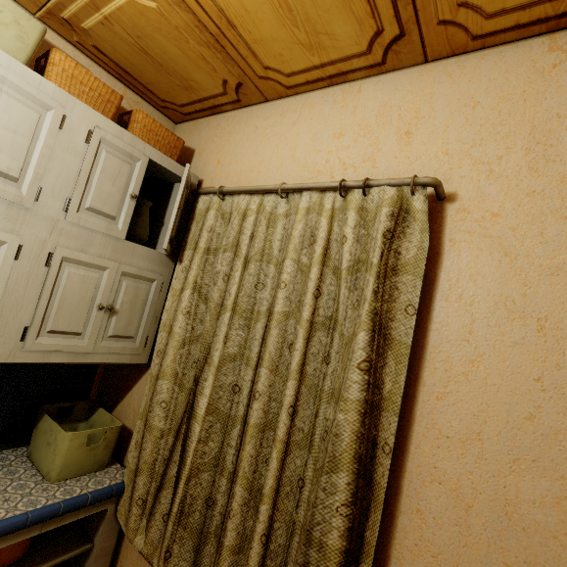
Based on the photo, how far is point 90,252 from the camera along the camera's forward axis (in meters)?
1.46

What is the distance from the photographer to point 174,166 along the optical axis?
174cm

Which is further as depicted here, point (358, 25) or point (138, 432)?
point (138, 432)

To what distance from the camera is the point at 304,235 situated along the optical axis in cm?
130

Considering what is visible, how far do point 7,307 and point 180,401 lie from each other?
800 mm

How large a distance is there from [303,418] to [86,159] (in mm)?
1416

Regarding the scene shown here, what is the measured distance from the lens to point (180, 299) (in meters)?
1.63

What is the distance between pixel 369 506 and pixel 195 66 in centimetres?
204

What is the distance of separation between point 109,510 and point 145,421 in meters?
0.45

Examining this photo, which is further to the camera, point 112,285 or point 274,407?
point 112,285

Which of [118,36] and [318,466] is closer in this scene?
[318,466]

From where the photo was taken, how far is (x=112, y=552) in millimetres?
1589

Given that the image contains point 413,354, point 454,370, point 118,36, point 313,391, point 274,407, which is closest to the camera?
point 454,370

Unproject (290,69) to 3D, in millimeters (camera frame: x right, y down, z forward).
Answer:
(35, -1017, 1477)

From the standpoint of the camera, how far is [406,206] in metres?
1.07

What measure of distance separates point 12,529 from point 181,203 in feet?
4.88

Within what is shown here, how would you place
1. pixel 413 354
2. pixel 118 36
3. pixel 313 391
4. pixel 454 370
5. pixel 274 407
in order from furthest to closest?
1. pixel 118 36
2. pixel 274 407
3. pixel 313 391
4. pixel 413 354
5. pixel 454 370

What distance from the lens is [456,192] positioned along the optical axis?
3.59ft

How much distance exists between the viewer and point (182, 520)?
4.17 feet

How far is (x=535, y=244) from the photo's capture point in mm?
939

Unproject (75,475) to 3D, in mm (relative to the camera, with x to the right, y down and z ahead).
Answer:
(-992, 919, 1535)

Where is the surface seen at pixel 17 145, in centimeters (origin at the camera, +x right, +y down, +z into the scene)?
(-99, -51, 119)

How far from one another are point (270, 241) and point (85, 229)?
2.74 feet
